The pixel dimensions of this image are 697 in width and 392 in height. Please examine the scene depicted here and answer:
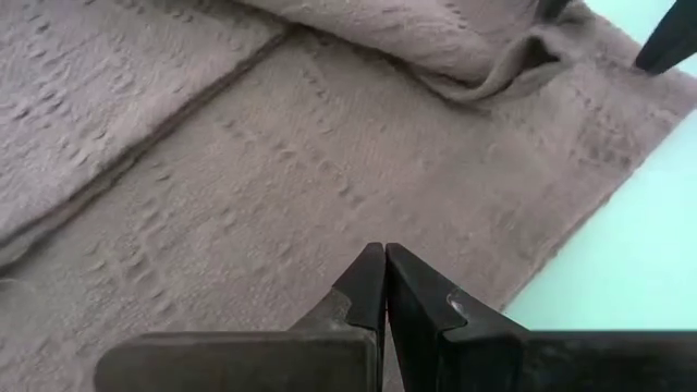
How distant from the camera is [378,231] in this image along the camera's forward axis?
0.13 meters

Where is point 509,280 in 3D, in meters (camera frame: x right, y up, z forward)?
(0.057, -0.029, 0.127)

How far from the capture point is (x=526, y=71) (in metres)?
0.12

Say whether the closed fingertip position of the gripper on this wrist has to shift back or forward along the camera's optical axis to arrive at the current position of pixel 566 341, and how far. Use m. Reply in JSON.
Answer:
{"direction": "back", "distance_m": 0.074}

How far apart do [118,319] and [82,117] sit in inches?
2.73

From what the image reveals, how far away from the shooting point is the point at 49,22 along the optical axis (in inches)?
5.13

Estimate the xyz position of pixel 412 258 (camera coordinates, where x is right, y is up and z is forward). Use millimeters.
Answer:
(16, -16, 93)

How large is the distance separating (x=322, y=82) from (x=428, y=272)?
9.4 centimetres

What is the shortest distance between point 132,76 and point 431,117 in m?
0.11

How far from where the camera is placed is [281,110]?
0.14m

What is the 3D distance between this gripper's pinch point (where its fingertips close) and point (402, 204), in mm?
29

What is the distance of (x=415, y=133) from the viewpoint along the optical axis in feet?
0.46

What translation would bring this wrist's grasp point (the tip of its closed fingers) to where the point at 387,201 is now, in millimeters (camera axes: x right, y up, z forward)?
(3, 18, 21)

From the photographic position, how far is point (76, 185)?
0.11 meters

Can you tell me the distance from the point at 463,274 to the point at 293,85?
0.321 feet

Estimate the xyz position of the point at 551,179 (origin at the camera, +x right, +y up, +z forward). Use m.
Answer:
(0.082, 0.008, 0.143)

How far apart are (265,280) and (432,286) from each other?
2.44 inches

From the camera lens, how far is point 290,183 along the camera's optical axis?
5.04 inches

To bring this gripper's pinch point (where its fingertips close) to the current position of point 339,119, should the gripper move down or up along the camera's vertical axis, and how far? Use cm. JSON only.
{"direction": "up", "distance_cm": 5.1}

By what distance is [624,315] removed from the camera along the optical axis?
136 mm

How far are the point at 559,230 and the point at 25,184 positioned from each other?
0.611ft

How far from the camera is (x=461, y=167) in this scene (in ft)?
0.45
